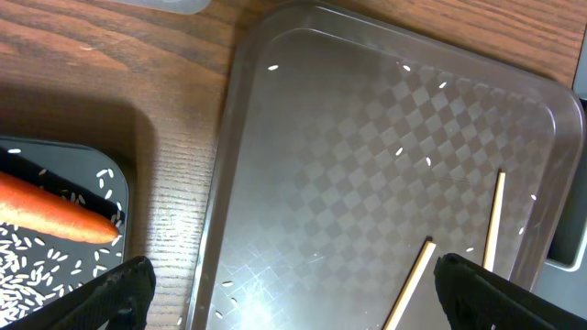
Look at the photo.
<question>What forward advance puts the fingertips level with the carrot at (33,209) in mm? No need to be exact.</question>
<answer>About 68 mm.</answer>
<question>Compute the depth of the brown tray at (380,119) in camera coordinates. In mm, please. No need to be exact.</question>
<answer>About 223 mm.</answer>
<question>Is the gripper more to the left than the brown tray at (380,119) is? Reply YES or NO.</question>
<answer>YES.</answer>
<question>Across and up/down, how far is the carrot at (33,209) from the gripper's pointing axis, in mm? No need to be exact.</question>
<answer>148 mm left; 24 mm down.</answer>
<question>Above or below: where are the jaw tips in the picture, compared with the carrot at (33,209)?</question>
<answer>Below.</answer>
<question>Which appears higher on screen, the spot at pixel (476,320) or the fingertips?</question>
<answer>The fingertips.</answer>
